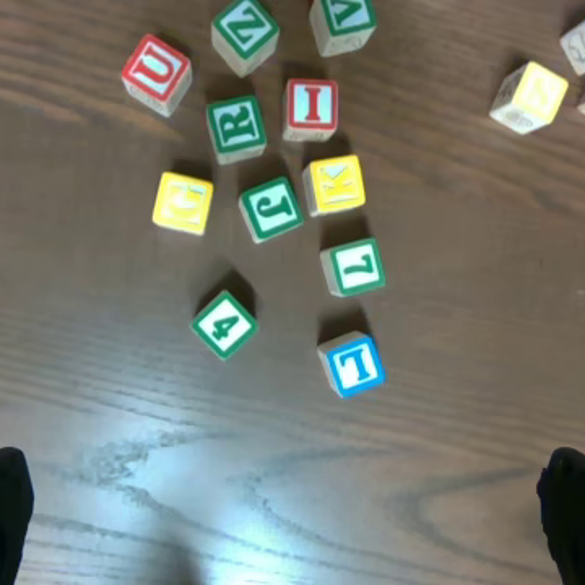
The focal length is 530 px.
The cube seen at (351, 363) is out of line with the gripper, and to fix that it must be moved in the image to the left.
From the jaws, the yellow block seen at (182, 200) is off to the left as seen in the photo.
The answer for where the cube seen at (351, 363) is vertically in the image relative to the yellow block seen at (182, 200) is down.
